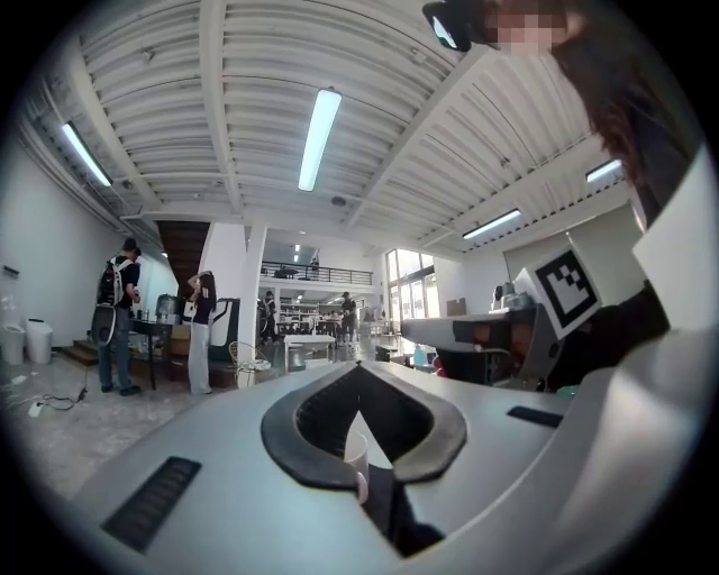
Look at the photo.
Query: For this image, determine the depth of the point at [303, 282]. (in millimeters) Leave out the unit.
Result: 4919
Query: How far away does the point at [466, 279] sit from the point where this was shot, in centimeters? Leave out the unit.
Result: 415.8
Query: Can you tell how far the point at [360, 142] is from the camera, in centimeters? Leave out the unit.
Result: 155.7
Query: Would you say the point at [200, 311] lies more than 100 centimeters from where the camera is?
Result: yes
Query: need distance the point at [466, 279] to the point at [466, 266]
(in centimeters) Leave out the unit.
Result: 34.2
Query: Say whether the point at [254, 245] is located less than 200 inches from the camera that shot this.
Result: yes
